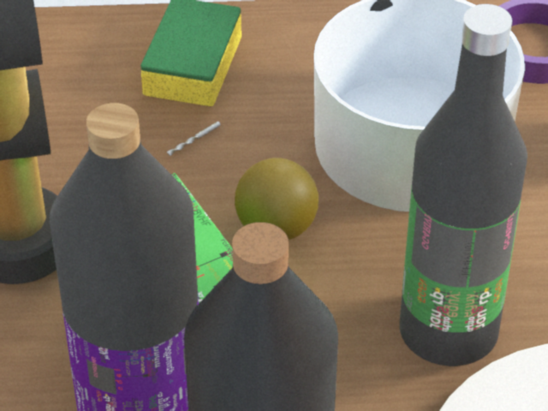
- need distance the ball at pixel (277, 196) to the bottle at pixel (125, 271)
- About 0.30 m apart.
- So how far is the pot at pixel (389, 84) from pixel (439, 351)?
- Just about 0.31 m.
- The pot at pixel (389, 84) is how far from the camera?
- That's 1.39 m.
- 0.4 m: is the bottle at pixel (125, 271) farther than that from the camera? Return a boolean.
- True
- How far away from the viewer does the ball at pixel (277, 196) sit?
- About 1.22 m.
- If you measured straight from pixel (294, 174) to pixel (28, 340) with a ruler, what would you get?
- The distance is about 0.24 m.
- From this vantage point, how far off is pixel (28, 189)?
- About 1.19 m from the camera.
